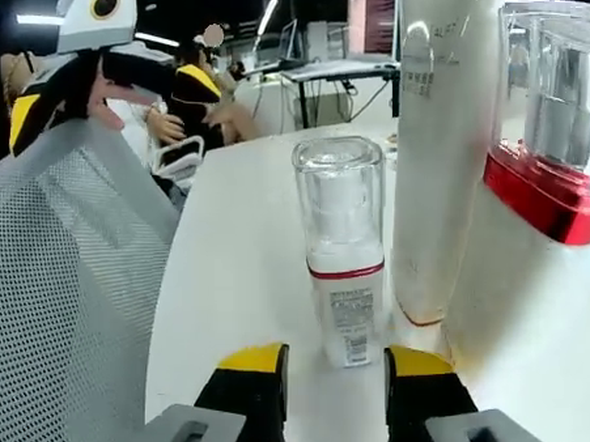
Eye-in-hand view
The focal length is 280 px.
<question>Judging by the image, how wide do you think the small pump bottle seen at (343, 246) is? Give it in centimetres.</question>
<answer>2.8 cm.</answer>
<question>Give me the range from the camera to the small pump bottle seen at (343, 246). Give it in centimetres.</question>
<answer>9.0 cm.</answer>
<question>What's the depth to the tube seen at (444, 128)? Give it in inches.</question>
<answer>3.1 in.</answer>
